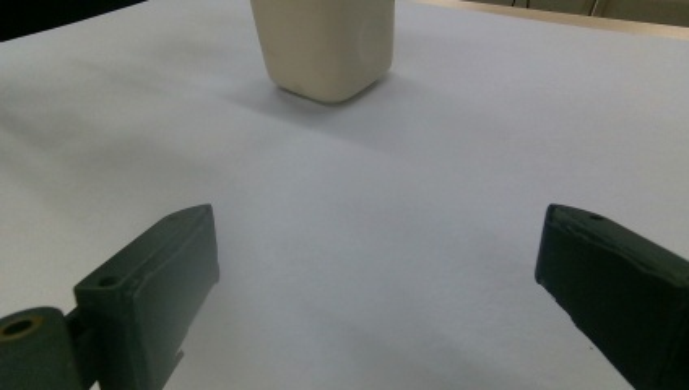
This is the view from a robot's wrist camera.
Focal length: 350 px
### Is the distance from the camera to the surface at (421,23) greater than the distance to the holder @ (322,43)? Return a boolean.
True

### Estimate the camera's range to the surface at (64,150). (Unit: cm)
24.1 cm.

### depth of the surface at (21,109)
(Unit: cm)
29.1 cm.

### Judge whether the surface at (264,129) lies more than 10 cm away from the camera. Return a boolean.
True

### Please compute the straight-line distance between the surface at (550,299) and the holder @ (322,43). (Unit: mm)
183 mm.

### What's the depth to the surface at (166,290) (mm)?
68 mm.

